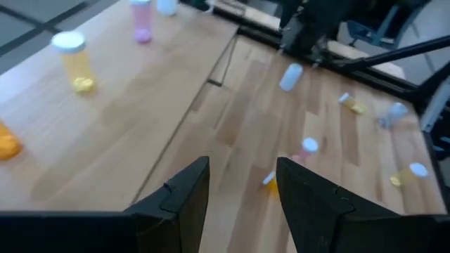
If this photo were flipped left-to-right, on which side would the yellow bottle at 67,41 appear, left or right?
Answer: Right
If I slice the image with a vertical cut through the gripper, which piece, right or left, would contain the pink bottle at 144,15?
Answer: Left
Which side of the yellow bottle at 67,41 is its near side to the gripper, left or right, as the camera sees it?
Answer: Right
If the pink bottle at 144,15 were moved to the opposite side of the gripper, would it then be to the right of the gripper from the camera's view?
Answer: Yes
